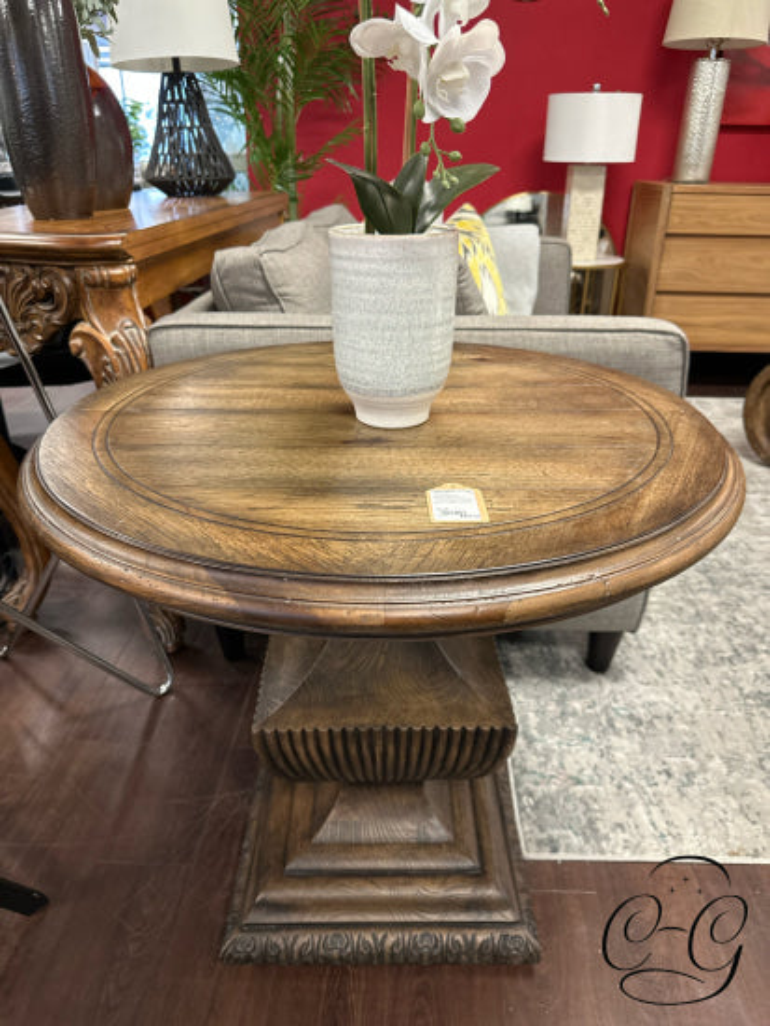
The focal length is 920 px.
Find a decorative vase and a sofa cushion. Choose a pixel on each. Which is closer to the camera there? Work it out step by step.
Decorative vase: at (392, 319), depth ≈ 120.5 cm
Sofa cushion: at (280, 267), depth ≈ 183.9 cm
Compare the depths: 120.5 < 183.9
Closer to the camera: decorative vase
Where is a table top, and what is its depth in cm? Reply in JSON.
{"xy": [358, 495], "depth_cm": 113.4}
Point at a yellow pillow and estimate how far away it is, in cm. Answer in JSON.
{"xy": [480, 256], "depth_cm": 233.5}
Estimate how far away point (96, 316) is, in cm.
172.6
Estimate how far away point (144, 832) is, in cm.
160.4
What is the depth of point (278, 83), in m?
3.600
